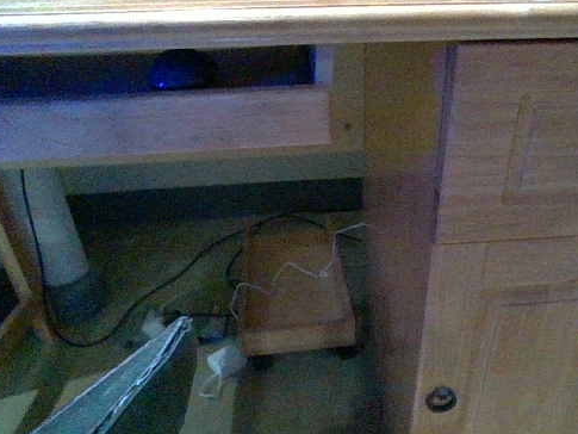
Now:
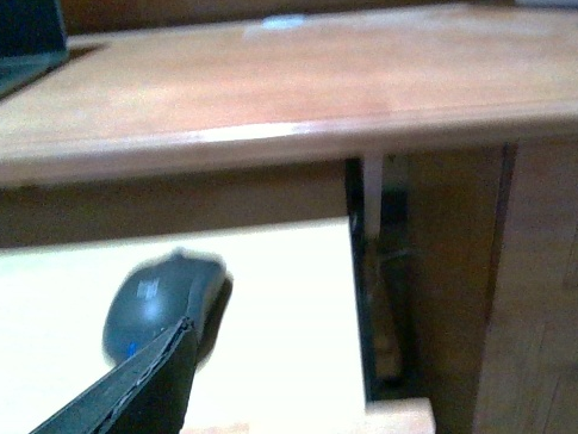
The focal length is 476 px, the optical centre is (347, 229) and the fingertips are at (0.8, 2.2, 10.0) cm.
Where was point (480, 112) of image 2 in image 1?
[423, 7]
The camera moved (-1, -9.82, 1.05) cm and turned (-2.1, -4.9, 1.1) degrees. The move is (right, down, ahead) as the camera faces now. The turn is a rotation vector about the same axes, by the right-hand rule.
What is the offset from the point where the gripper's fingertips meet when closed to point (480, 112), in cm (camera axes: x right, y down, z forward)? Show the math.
Match in image 1: (423, 7)
Lens distortion: small
Corrected for the turn = (423, 7) rotated by (2.1, 4.9, -1.1) degrees = (463, -21)
Disparity in y = -21 - 112 = -133 px
Pixels from centre = -21 - 229 = -250 px
Depth = (focal length * move down - pixels from centre * move ahead) / disparity = (476 * (-9.82) - (-250) * 1.05) / (-133) = (-4674.32 - (-262.5)) / (-133) = -4411.82 / (-133) = 33.2 cm
Right of the camera = (x - centre x) * depth / focal length = (480 - 347) * 33.2 / 476 = 9.3 cm
Down from the camera = (y - centre y) * depth / focal length = (112 - 229) * 33.2 / 476 = -8.2 cm
From the fingertips = (right, down, depth) - fingertips = (9.3, -8.2, 33.2) - (0.8, 2.2, 10.0) = (8.5, -10.4, 23.2) cm
Between the fingers? no
